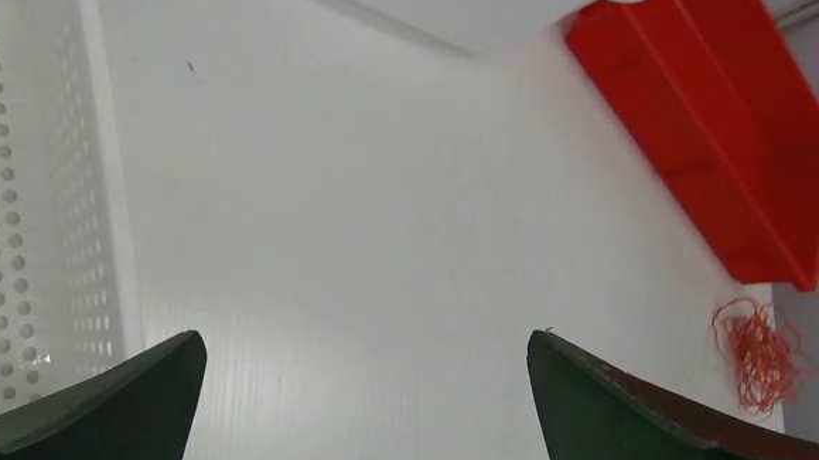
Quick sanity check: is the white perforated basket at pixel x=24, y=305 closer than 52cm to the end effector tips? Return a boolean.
True
